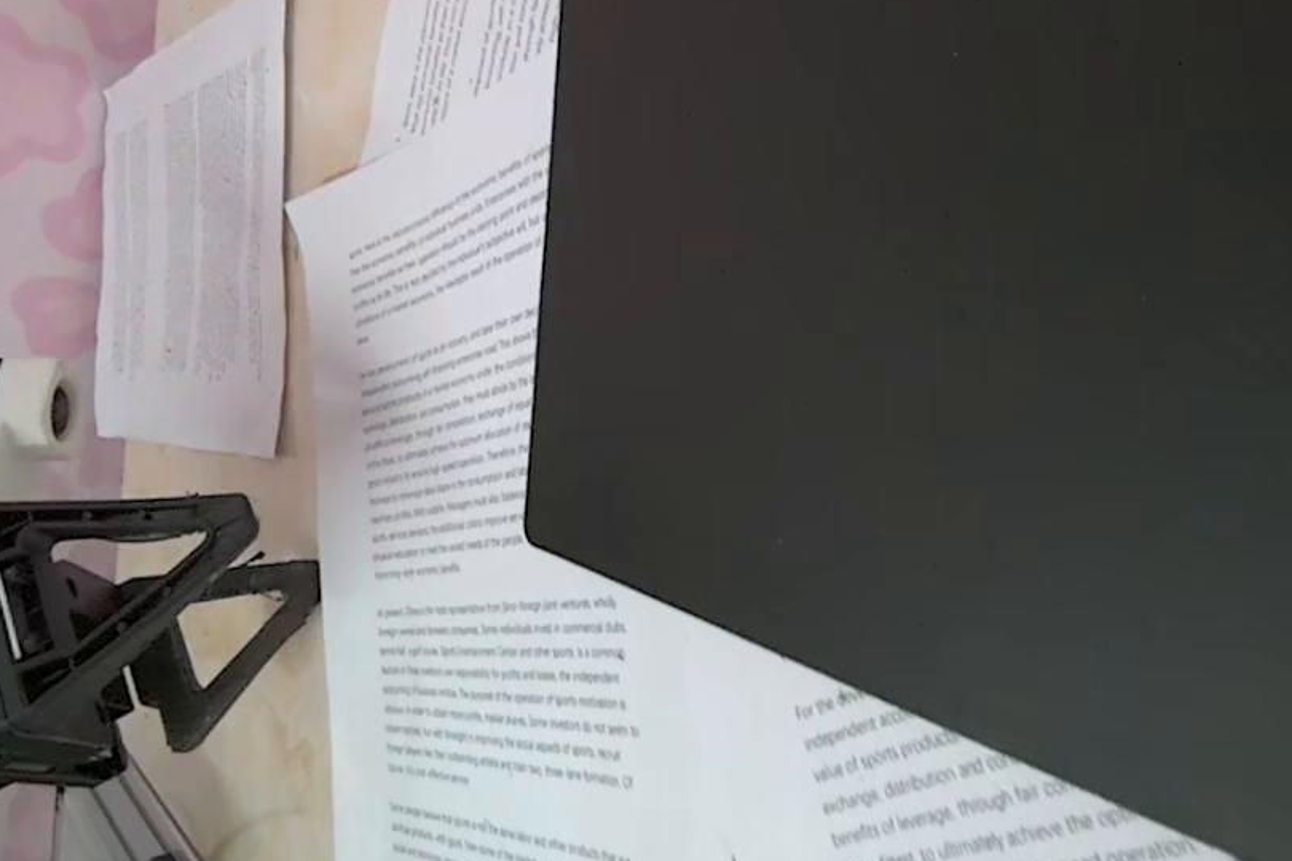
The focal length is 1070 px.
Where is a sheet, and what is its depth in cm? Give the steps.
Location: (196, 110)
Endpoints: (186, 445), (203, 25)
Size in the image = √((203 − 186)² + (445 − 25)²) = 420 px
Real size ≈ 20.6 cm
Depth = focal length × real size / size in the image = 1070 × 20.6 / 420 = 52.5 cm
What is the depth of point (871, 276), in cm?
23.3
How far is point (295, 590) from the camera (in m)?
0.429
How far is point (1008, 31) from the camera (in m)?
0.210
